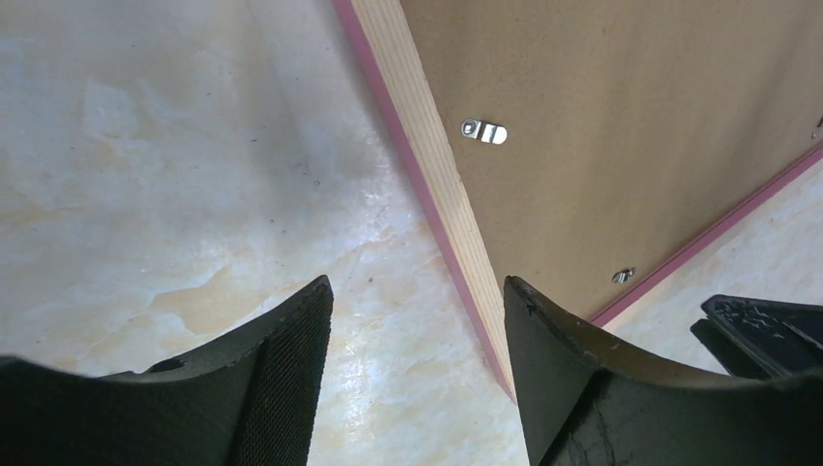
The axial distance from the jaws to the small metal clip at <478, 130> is 74 millimeters.
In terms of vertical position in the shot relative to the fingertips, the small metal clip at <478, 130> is further up.
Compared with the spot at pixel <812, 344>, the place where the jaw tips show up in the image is higher.
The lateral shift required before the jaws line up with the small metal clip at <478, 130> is 27 millimeters to the right.
